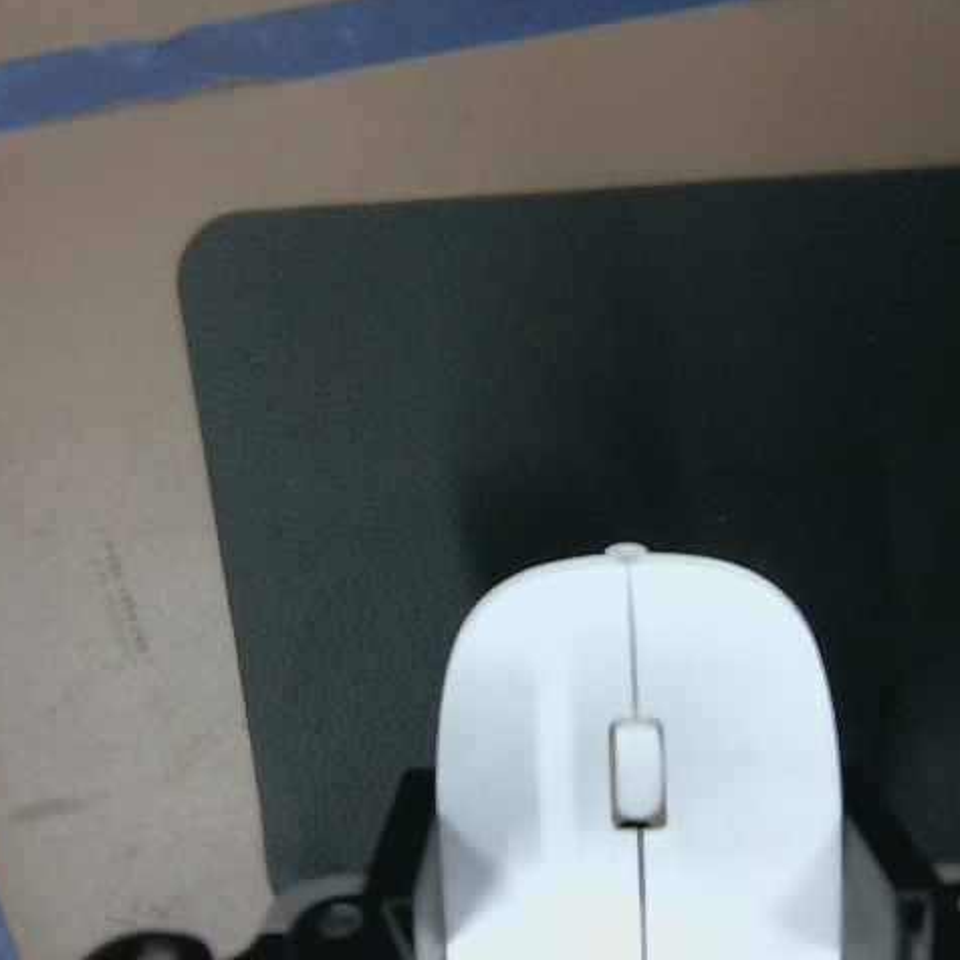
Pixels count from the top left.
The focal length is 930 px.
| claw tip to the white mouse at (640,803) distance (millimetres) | 37 |
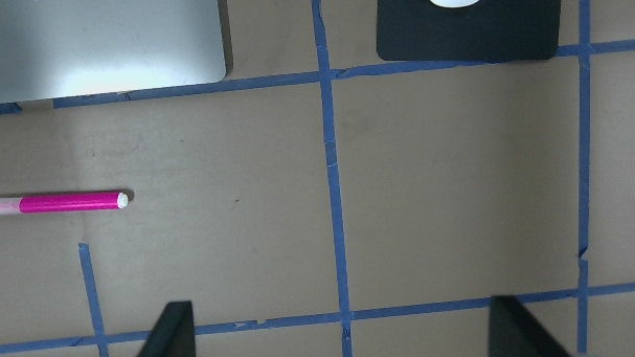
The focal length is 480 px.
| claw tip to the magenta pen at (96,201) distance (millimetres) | 353 |
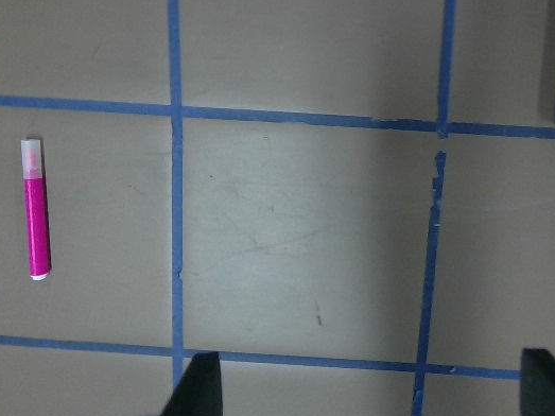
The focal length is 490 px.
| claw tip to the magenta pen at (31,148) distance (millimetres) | 394 |
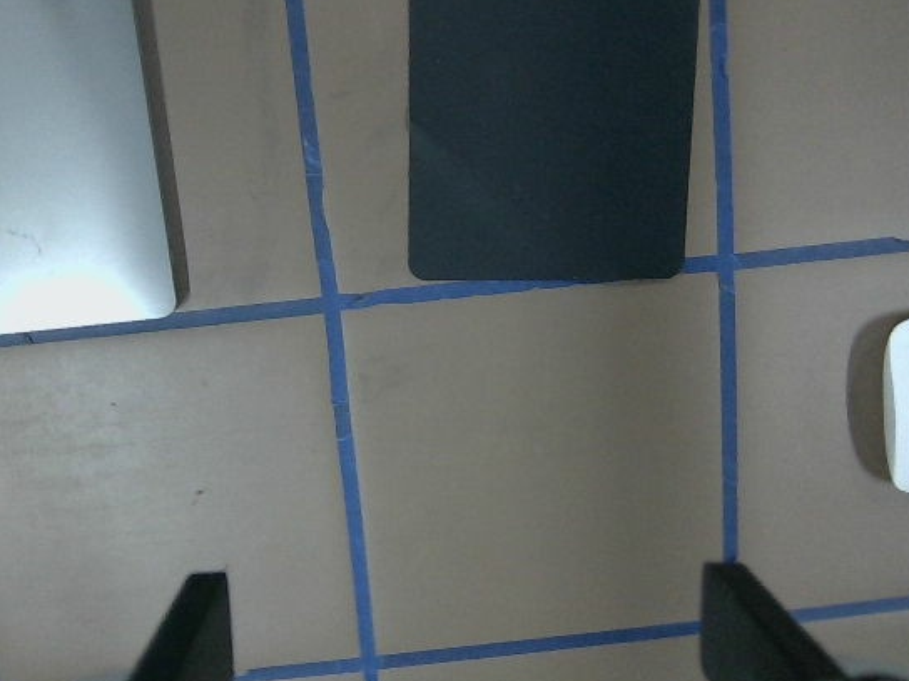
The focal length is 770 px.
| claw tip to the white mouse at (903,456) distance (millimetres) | 437 |
